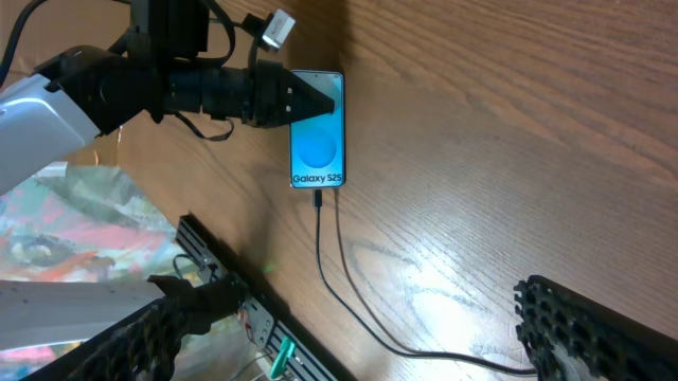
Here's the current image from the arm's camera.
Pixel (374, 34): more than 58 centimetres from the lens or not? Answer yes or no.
No
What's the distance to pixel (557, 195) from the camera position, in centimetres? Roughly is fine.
Roughly 31 centimetres
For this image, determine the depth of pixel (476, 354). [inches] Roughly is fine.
Roughly 14 inches
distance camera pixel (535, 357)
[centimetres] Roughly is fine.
Roughly 8 centimetres
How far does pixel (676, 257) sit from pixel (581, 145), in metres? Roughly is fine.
Roughly 0.11 metres
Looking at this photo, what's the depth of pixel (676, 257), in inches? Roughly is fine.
Roughly 11 inches
